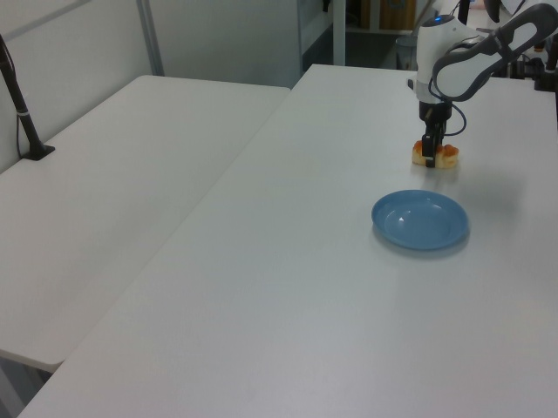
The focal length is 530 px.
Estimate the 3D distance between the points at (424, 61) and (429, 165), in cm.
26.8
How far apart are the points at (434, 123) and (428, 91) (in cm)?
8.4
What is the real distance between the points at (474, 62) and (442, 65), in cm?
6.4
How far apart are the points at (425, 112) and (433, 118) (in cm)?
2.3
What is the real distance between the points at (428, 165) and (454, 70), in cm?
31.7
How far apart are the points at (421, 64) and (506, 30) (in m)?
0.23
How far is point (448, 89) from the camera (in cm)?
106.6
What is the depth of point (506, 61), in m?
0.99
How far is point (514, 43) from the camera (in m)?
0.96
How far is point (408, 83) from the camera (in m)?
1.28
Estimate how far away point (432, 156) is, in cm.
126.8
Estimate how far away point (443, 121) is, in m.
1.24
